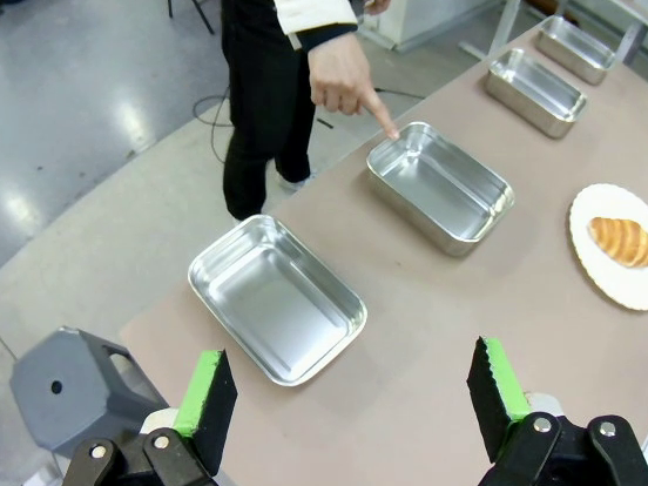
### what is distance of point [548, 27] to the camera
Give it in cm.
Looks like 81.6 centimetres.

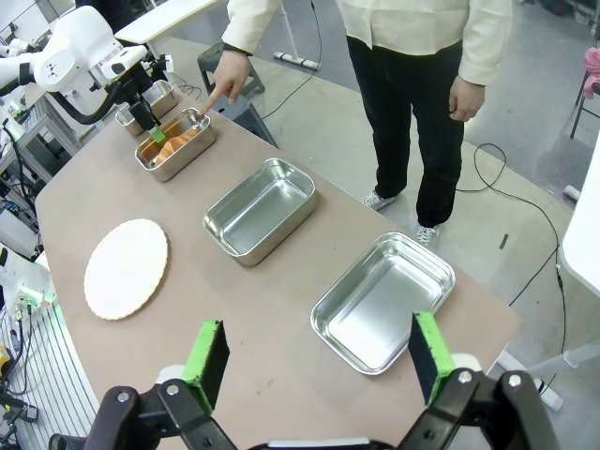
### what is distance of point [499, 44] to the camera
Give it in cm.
Looks like 52.5 centimetres.

